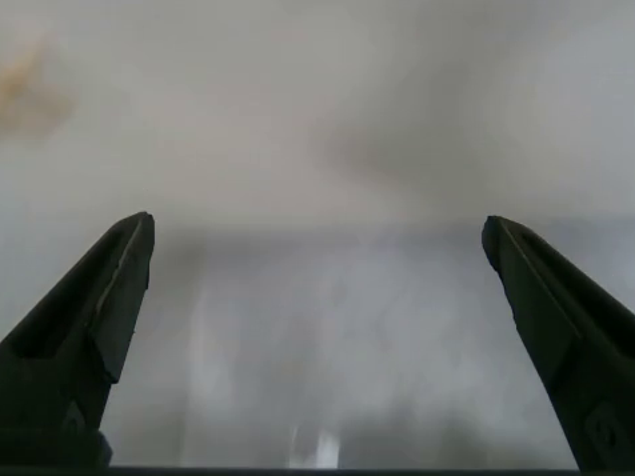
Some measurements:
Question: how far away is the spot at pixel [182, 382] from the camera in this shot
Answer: Approximately 891 millimeters

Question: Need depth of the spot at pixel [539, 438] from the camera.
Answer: Approximately 568 millimeters

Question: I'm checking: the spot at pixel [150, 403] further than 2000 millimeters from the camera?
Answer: No

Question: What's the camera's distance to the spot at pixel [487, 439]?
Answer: Approximately 601 millimeters

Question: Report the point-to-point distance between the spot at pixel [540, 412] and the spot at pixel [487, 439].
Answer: Approximately 79 millimeters

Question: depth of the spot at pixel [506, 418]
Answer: Approximately 593 millimeters

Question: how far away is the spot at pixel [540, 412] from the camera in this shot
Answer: Approximately 574 millimeters

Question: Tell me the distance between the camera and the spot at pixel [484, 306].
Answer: Approximately 634 millimeters

